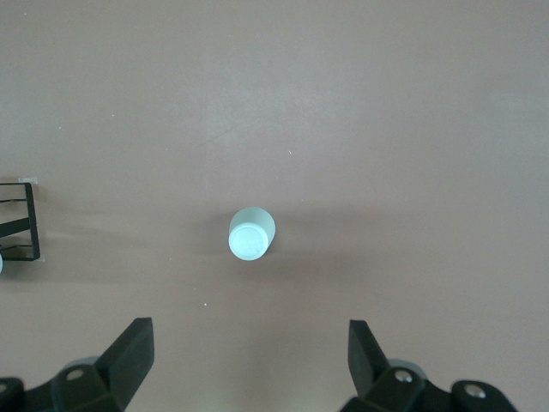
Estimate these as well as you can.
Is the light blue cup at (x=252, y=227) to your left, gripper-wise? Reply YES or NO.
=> YES
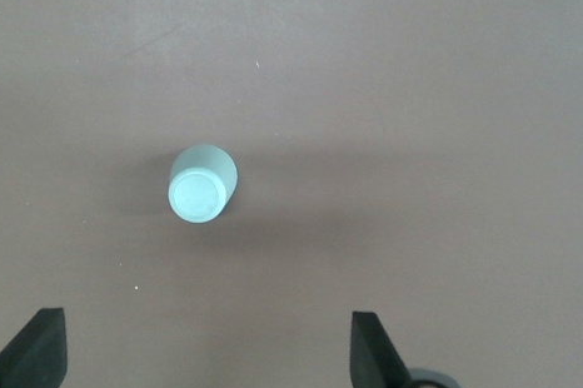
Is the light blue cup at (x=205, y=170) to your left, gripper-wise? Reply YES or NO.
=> YES
